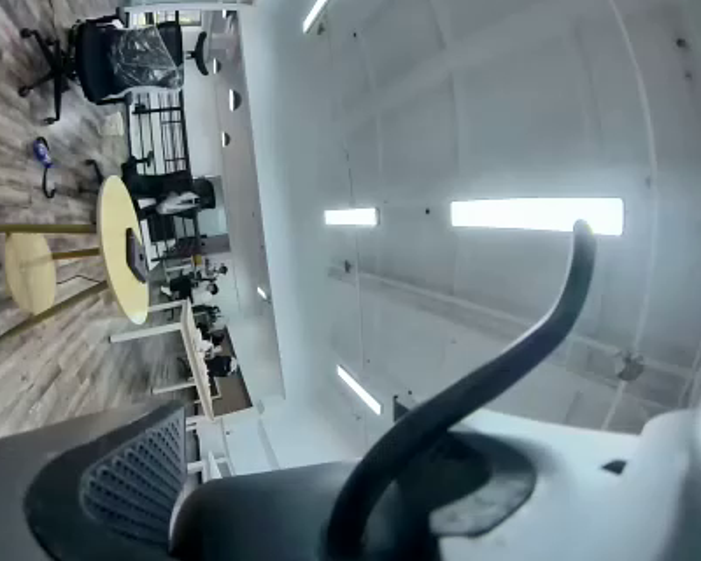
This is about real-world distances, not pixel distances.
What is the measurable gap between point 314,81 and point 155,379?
6489mm

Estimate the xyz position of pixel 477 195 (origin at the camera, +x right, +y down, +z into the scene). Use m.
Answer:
(1.520, -0.971, 3.013)

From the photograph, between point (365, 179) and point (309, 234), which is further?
point (309, 234)

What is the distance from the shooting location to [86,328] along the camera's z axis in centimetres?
148.8

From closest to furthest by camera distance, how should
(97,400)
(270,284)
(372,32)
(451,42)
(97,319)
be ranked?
(97,400)
(97,319)
(451,42)
(372,32)
(270,284)

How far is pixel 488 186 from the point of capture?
2873 mm

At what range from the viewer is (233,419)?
5412 mm

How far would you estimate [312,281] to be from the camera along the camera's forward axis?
18.812 feet

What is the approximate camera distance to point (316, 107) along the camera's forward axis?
16.430 ft

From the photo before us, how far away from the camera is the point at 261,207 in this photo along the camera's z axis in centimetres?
482.3

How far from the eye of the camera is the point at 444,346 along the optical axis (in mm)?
3585

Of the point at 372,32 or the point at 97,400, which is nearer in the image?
the point at 97,400

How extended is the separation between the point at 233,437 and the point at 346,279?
4.242m

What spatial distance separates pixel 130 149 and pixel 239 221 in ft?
11.819

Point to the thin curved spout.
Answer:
(496, 363)

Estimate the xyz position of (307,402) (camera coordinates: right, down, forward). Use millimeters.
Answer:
(-974, 3043, 6231)

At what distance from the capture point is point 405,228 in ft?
13.314

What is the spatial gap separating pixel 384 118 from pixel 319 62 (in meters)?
2.537
